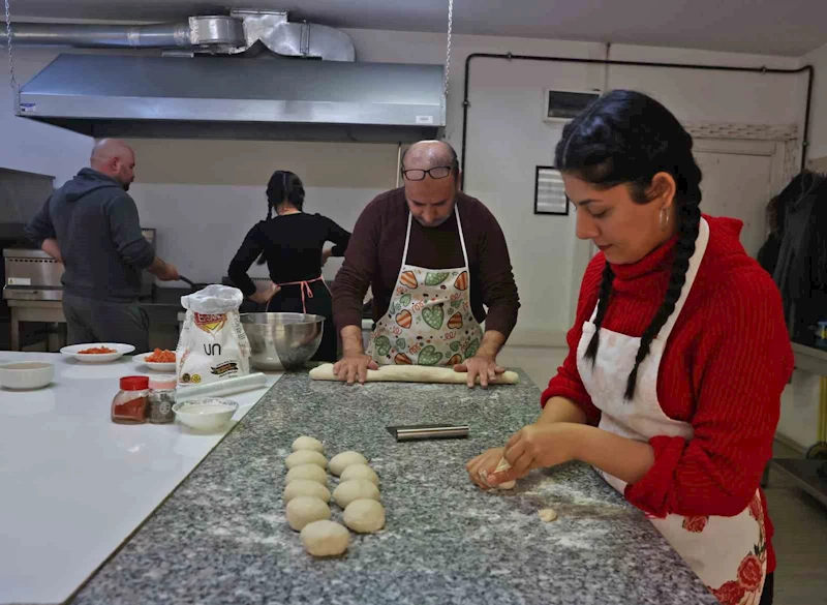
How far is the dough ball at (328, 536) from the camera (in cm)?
70.1
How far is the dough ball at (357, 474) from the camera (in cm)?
89.9
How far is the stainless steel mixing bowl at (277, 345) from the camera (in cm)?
158.3
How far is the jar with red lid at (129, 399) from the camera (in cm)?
117.3
